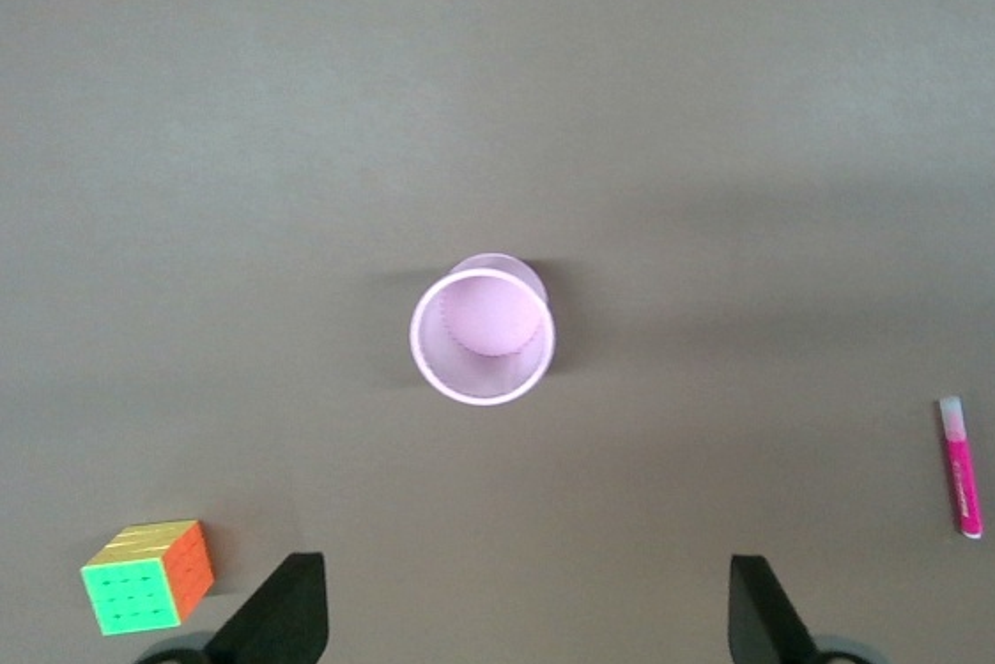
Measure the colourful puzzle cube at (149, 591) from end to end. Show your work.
True span ≈ 8.4 cm
Opposite edges: (141, 524), (154, 630)
Span in pixels = √((154 − 141)² + (630 − 524)²) = 107 px
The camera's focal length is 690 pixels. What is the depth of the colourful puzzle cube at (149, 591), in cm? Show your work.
Distance = focal length × true span / span in pixels = 690 × 8.4 / 107 = 54.2 cm
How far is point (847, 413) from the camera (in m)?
0.56
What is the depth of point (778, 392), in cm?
55.6
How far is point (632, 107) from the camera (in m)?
0.50
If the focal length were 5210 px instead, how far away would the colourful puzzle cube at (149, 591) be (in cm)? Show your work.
Distance = focal length × true span / span in pixels = 5210 × 8.4 / 107 = 409.0 cm
